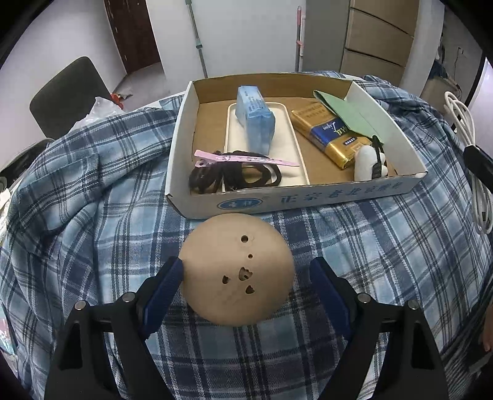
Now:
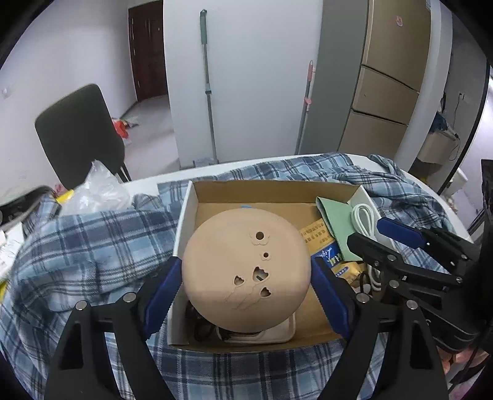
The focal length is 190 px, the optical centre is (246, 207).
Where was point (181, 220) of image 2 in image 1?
[184, 102]
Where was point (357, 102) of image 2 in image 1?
[350, 41]
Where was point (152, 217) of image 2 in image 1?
[156, 114]
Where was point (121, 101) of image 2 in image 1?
[111, 77]
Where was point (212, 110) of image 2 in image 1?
[205, 63]
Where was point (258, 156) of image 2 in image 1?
hidden
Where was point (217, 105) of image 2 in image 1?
[209, 57]
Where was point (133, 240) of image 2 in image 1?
[137, 134]
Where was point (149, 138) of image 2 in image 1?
[144, 104]
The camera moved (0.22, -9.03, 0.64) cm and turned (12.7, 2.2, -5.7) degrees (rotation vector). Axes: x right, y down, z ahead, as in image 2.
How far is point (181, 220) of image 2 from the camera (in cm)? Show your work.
Same point in image 1: (184, 102)
Lens distortion: too large to triangulate
Depth by eye: about 18.1 cm
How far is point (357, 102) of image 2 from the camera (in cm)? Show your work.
Same point in image 1: (350, 41)
Lens distortion: too large to triangulate
Depth by eye: about 69.0 cm
